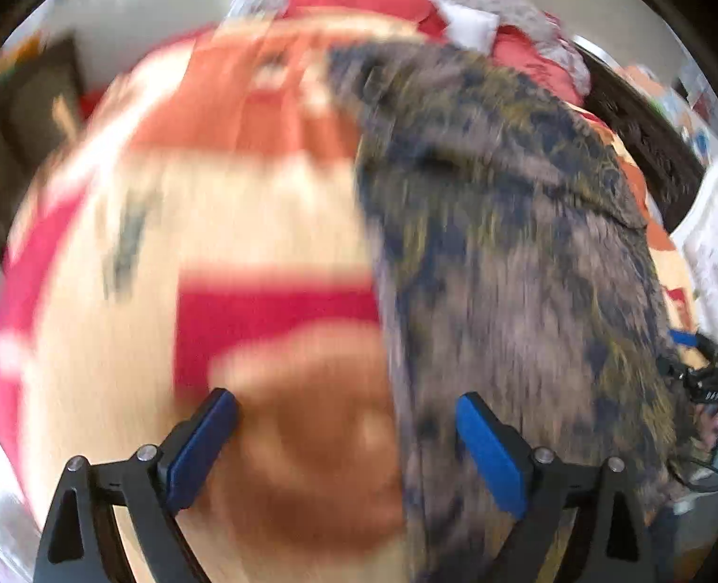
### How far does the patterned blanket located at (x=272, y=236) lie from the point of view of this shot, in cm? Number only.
14.3

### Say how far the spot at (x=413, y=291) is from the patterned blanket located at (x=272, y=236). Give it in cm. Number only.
7.7

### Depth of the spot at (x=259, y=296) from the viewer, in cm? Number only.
12.7

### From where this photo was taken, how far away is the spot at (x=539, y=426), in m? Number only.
0.118

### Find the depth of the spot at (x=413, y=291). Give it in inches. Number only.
5.5

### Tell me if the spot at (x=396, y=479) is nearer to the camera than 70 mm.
No.

